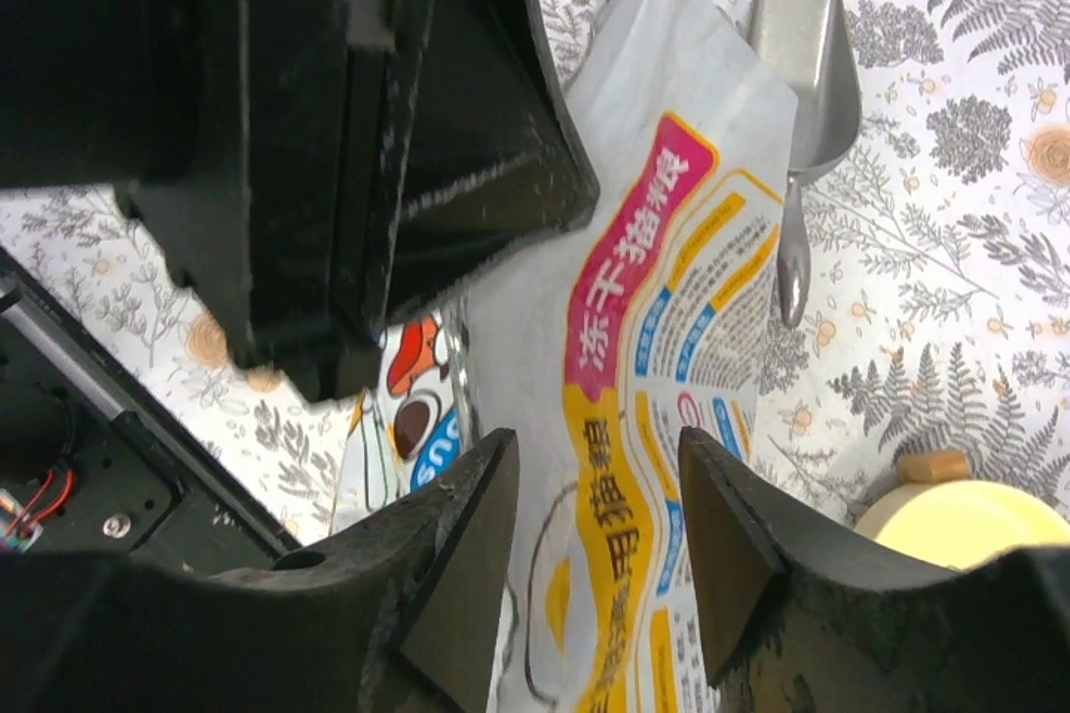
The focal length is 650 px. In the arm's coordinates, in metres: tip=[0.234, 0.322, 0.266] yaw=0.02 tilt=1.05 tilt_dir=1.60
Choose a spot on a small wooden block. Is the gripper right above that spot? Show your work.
Small wooden block: at (938, 467)
Going straight down, the gripper lands at: (616, 464)
Error right in the picture ≈ 0.180 m
Error up in the picture ≈ -0.005 m
Picture right, in the arm's axes = (cos(yaw), sin(yaw)) = (cos(0.02), sin(0.02)) = (1.000, 0.020)
Picture up, in the arm's axes = (-sin(yaw), cos(yaw)) = (-0.020, 1.000)
Move = error right × picture right + error up × picture up = 0.180 × (1.000, 0.020) + (-0.005) × (-0.020, 1.000) = (0.180, -0.001) m
Goal = tip + move = (0.234, 0.322) + (0.180, -0.001) = (0.414, 0.321) m
Length of the move = √(0.180² + (-0.001)²) = 0.180 m
Lined up (within 0.02 m)? 0.180 ≥ 0.02, so no
